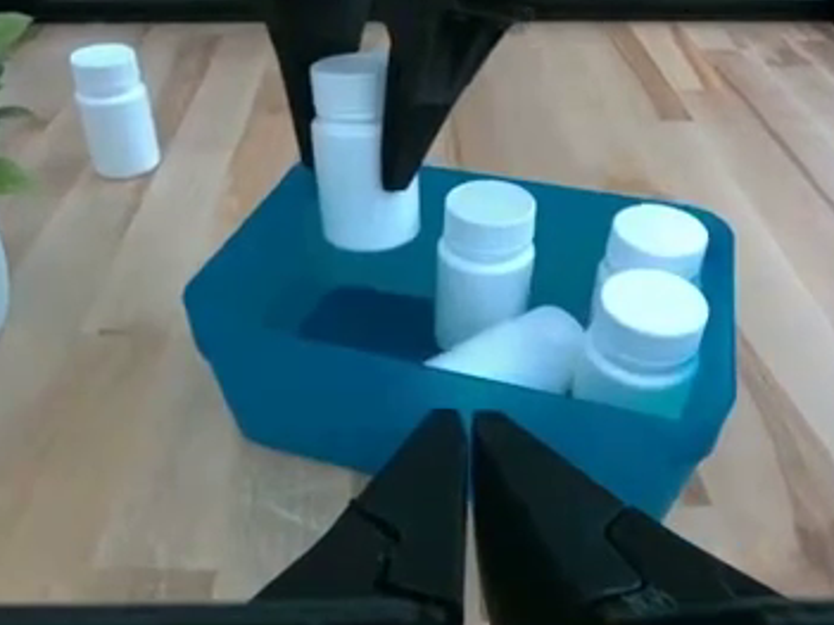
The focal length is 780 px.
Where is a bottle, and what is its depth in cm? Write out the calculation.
Pixel: (485, 272)
Endpoints: (437, 263), (532, 267)
Apparent span = √((532 − 437)² + (267 − 263)²) = 95 px
Actual span ≈ 3.5 cm
Distance = focal length × actual span ÷ apparent span = 780 × 3.5 ÷ 95 = 28.7 cm
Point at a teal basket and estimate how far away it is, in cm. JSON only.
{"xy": [310, 314], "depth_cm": 34.1}
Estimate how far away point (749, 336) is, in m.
0.356
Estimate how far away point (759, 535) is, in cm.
27.2
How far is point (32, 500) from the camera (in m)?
0.285
